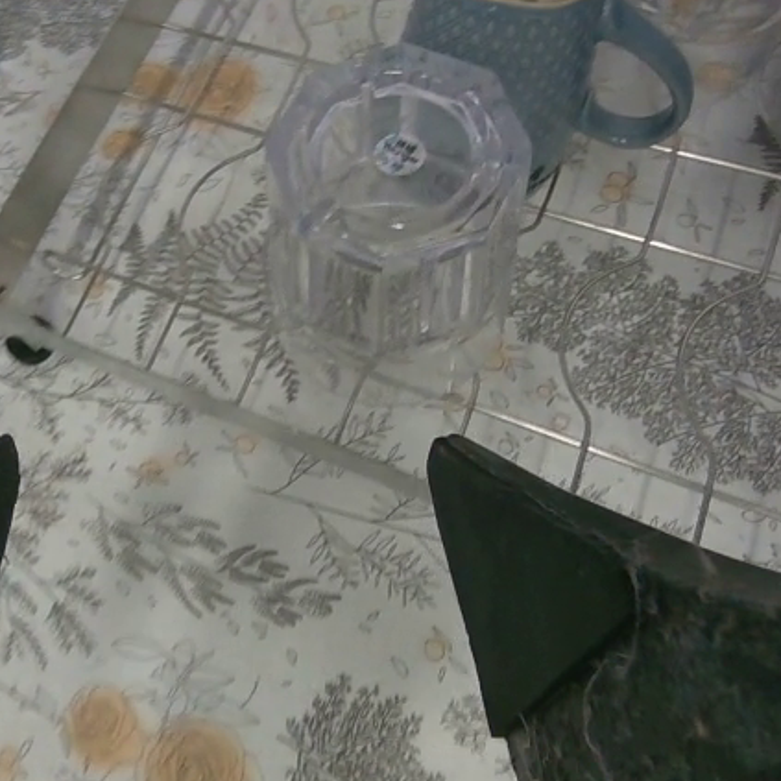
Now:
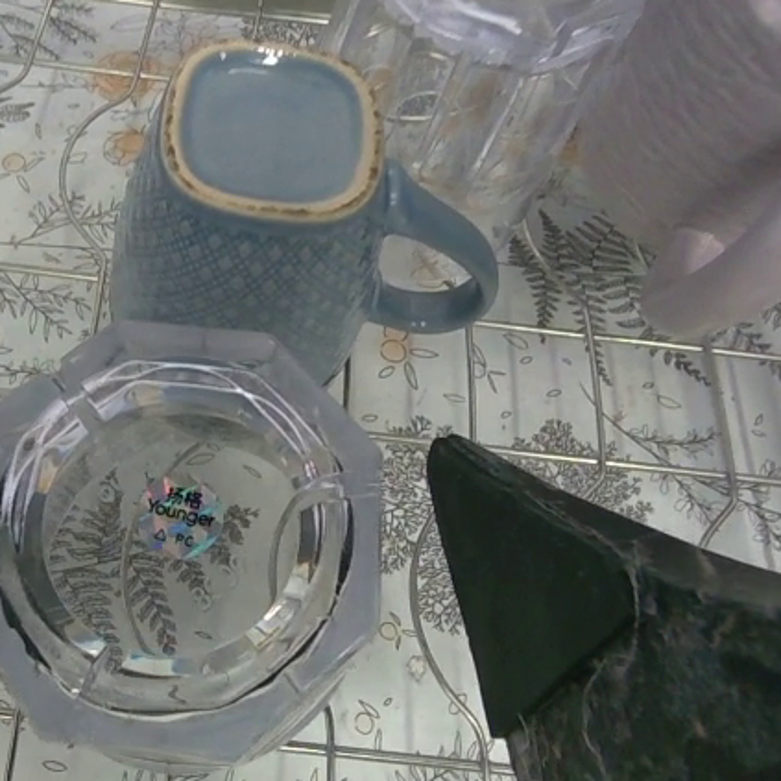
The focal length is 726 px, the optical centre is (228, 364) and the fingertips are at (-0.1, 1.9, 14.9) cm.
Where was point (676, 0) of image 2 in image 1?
out of view
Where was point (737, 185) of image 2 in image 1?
out of view
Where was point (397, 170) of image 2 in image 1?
out of view
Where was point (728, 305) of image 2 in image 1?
out of view
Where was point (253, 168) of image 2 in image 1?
out of view
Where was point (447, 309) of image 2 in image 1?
[648, 129]
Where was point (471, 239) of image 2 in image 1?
[668, 52]
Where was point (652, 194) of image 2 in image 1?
out of view
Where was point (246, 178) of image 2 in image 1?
out of view
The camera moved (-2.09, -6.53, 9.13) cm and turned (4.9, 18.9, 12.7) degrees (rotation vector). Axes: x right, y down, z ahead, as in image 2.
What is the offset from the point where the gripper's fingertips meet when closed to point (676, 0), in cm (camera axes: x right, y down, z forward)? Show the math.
Same point in image 1: out of view, so can't triangulate
Depth ~ 18.6 cm
Right of the camera ~ 11.7 cm
Down from the camera ~ -9.5 cm
Offset = (right, down, depth) - fingertips = (11.7, -9.5, 18.6) - (-0.1, 1.9, 14.9) = (11.8, -11.4, 3.7) cm
Between the fingers? no
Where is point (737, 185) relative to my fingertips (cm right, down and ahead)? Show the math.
Same point in image 1: out of view, so can't triangulate
Depth ~ 18.5 cm
Right of the camera ~ 13.2 cm
Down from the camera ~ -4.6 cm
Offset = (right, down, depth) - fingertips = (13.2, -4.6, 18.5) - (-0.1, 1.9, 14.9) = (13.3, -6.5, 3.6) cm
Between the fingers? no
